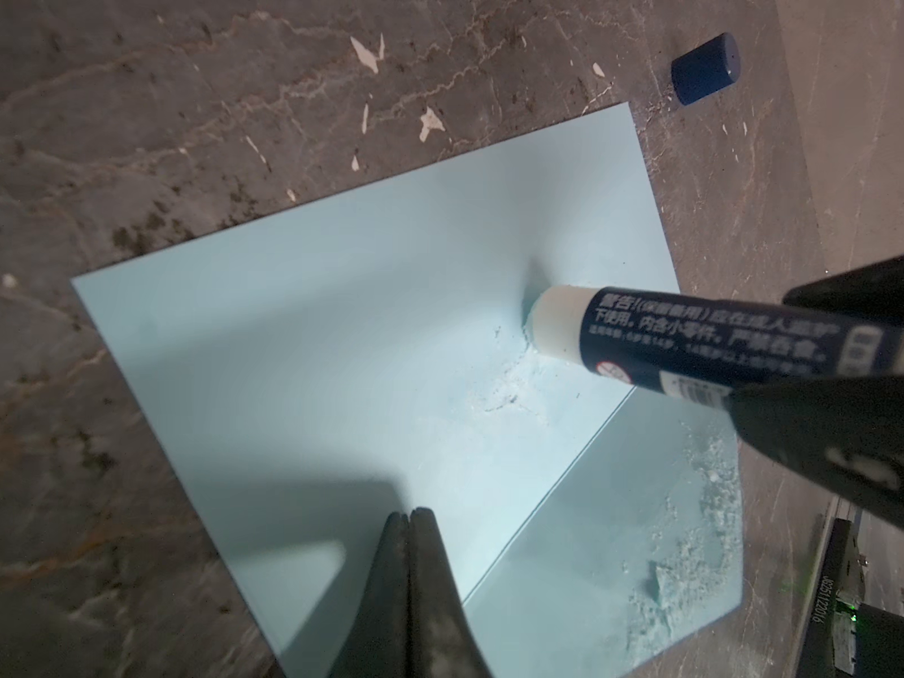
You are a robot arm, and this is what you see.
Q1. Would moving the gripper rightward in the image take it from the light blue envelope toward the small dark blue cap at pixel (706, 69)?
(A) yes (B) no
A1. (A) yes

Q2. If you cut out the small dark blue cap at pixel (706, 69) and the light blue envelope and pasted them in a row keeping their left-to-right order, which would be leftmost, the light blue envelope or the small dark blue cap at pixel (706, 69)?
(A) the small dark blue cap (B) the light blue envelope
A2. (B) the light blue envelope

Q3. If this photo were turned upside down, which would then appear higher in it: the light blue envelope or the small dark blue cap at pixel (706, 69)?
(A) the light blue envelope (B) the small dark blue cap
A3. (A) the light blue envelope

Q4. Reading the image from its top edge downward, does the small dark blue cap at pixel (706, 69) come after the light blue envelope?
(A) no (B) yes
A4. (A) no

